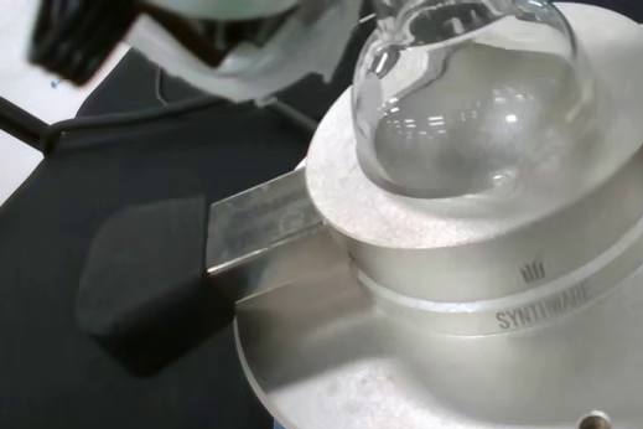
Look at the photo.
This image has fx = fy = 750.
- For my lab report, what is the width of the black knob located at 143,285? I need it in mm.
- Just about 30 mm.
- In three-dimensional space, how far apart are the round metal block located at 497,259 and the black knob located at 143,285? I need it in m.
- Best guess: 0.080 m.
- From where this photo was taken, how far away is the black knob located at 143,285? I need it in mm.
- Its depth is about 168 mm.
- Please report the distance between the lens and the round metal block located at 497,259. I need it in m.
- Close to 0.142 m.
